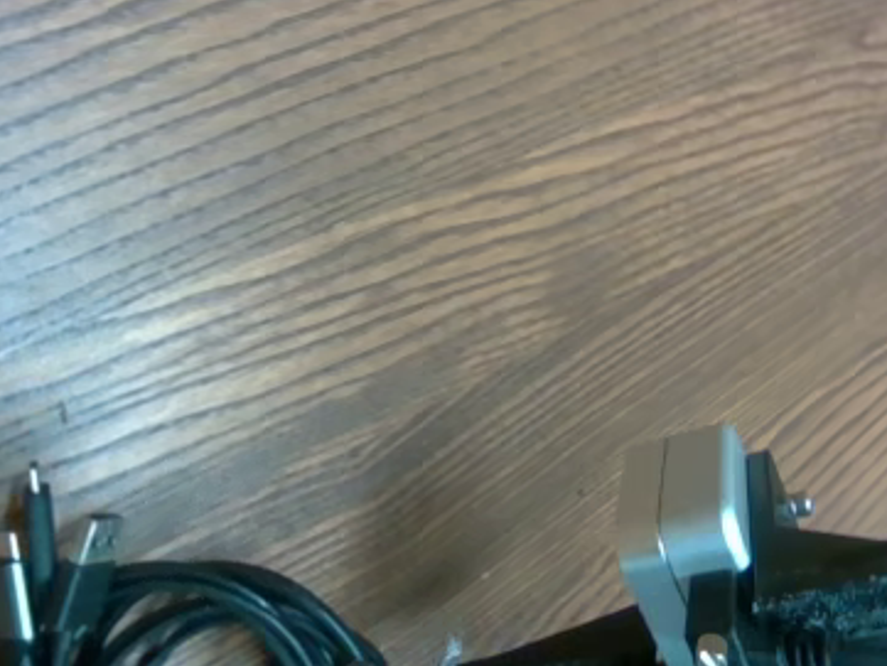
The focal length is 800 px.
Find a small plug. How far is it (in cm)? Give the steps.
Location: (11, 581)
Edge pixels: (12, 532), (12, 640)
Size in pixels = 640 − 532 = 108 px
Physical size ≈ 3.0 cm
Depth = focal length × physical size / size in pixels = 800 × 3.0 / 108 = 22.2 cm
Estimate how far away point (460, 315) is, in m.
0.31
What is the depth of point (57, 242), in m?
0.23
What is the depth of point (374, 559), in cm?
28.6
